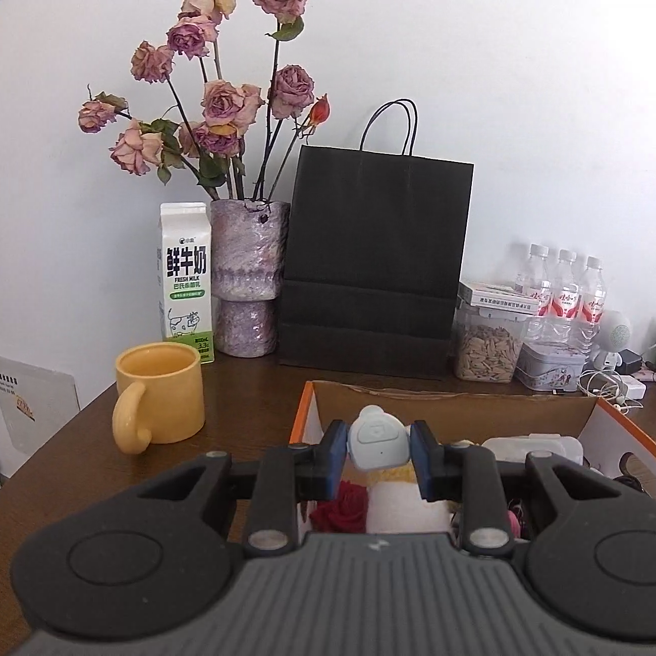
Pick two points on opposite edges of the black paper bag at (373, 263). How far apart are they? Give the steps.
Actual span ≈ 32.4 cm
Opposite edges: (361, 371), (386, 153)
Span in the image = sqrt((386 - 361)^2 + (371 - 153)^2) = 219 px
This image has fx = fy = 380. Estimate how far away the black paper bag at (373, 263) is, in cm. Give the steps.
Depth = focal length * actual span / span in the image = 380 * 32.4 / 219 = 56.2 cm
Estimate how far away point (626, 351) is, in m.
0.697
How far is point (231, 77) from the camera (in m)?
0.516
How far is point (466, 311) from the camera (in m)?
0.548
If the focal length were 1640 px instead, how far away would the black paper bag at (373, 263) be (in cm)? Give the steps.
Depth = focal length * actual span / span in the image = 1640 * 32.4 / 219 = 242.6 cm
